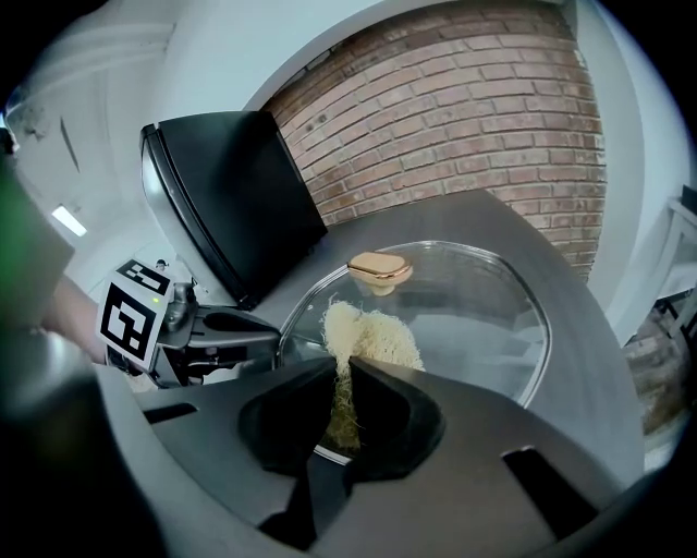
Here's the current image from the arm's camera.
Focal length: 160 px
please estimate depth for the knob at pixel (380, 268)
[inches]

6 in

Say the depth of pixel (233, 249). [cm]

32 cm

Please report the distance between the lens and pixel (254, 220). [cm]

36 cm

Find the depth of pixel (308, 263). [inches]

18 in

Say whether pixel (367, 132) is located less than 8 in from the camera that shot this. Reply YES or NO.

NO

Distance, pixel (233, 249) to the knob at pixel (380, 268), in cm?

34 cm

